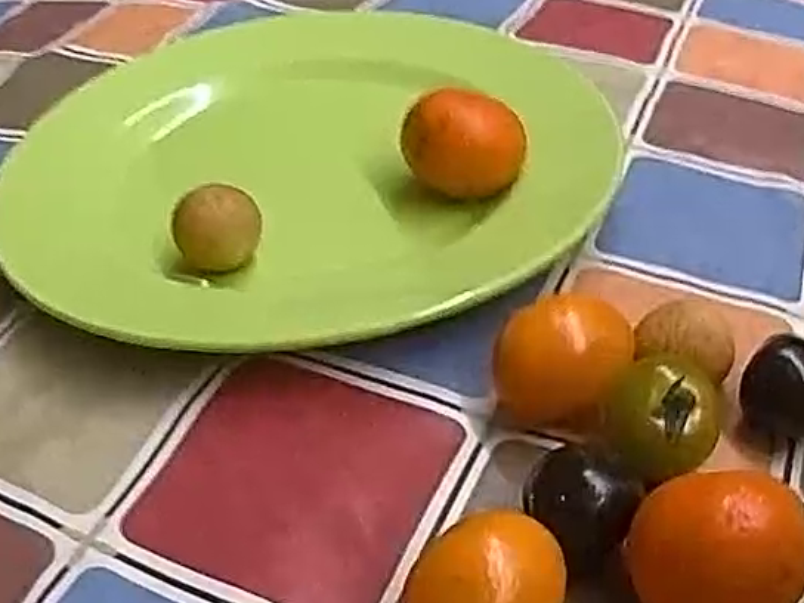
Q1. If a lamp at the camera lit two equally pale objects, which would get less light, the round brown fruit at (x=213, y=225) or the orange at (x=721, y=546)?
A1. the round brown fruit

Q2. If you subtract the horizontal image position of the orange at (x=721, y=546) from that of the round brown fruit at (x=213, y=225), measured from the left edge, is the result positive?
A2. no

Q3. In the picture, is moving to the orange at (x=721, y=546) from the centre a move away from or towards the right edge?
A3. towards

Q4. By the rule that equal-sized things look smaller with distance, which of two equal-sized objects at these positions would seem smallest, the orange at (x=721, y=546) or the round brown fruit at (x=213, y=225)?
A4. the round brown fruit

